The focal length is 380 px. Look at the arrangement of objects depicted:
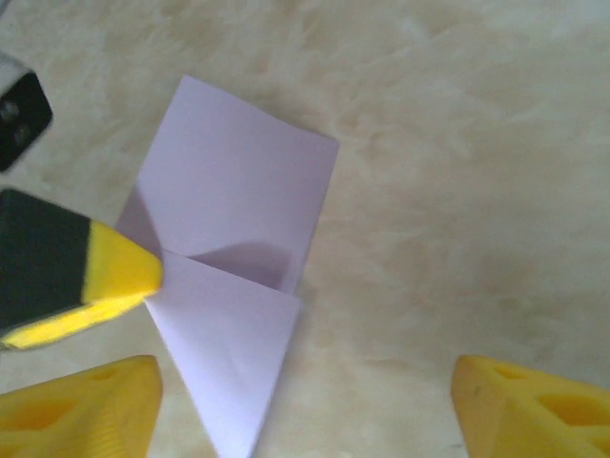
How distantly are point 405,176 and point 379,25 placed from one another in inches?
4.67

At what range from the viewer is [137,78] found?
342 millimetres

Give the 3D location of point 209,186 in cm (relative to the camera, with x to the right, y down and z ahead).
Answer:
(-5.4, -2.6, 21.1)

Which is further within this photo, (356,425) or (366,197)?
(366,197)

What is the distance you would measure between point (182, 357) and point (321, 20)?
0.815 ft

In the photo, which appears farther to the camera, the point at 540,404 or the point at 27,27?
the point at 27,27

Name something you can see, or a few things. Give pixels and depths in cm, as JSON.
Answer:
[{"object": "sheet", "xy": [238, 191], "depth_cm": 21.5}]

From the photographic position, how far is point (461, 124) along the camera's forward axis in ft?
0.68

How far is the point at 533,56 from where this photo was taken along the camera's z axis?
20.4 centimetres

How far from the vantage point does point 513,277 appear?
6.75 inches

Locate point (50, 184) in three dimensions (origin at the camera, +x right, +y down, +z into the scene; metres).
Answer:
(-0.231, -0.044, 0.337)

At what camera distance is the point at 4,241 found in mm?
135

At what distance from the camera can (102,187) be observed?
30.7 cm

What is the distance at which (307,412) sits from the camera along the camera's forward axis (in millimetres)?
185

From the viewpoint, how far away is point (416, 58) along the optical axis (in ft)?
0.76

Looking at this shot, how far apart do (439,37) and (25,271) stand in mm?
250

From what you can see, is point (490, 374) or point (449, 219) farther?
point (449, 219)

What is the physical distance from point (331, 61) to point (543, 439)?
251mm
